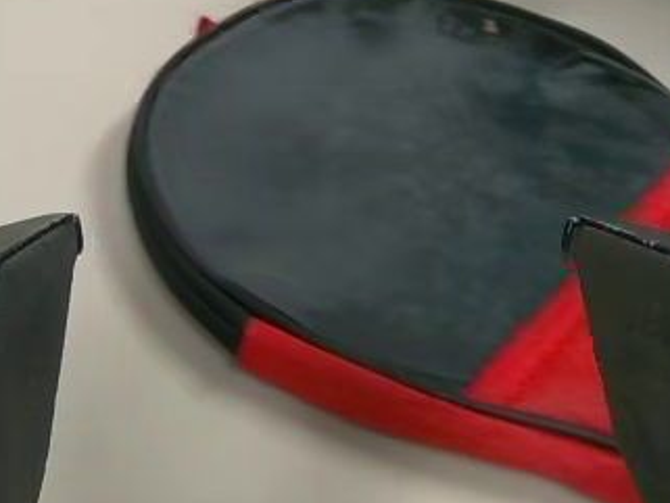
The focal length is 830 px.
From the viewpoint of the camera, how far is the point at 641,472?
91 mm

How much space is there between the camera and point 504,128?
0.898 feet

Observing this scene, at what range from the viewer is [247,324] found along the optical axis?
210 mm

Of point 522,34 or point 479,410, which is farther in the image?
point 522,34

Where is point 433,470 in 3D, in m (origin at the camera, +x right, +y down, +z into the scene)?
(0.023, 0.052, 0.204)

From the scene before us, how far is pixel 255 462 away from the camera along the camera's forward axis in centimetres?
20.2

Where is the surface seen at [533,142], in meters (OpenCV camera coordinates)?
(0.063, -0.035, 0.270)

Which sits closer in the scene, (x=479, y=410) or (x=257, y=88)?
(x=479, y=410)

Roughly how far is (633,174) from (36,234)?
0.707 ft

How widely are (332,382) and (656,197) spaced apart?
4.68 inches

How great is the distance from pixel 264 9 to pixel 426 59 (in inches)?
2.60

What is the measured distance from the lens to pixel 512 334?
211 millimetres

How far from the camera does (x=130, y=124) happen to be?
0.938 ft

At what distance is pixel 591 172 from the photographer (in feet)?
0.860

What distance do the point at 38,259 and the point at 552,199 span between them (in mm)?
194

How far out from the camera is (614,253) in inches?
3.83

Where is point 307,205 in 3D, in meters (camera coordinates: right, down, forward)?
(-0.008, -0.014, 0.241)

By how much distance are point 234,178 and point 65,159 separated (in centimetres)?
6.6

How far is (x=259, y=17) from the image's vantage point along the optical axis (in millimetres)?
306

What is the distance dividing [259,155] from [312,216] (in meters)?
0.030

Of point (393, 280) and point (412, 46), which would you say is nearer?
point (393, 280)
